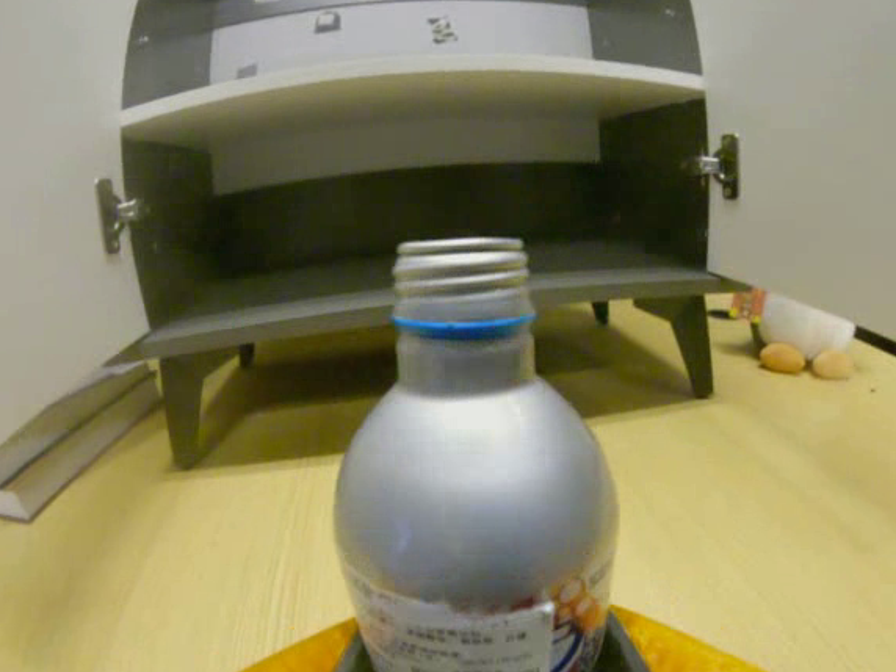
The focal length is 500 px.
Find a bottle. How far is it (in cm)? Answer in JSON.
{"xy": [478, 533], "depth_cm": 8.2}
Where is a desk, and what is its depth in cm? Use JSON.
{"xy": [826, 517], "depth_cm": 26.0}
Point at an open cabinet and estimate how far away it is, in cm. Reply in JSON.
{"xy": [415, 93], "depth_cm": 32.3}
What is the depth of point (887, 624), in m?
0.176
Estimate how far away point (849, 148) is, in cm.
19.4
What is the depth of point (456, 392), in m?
0.091
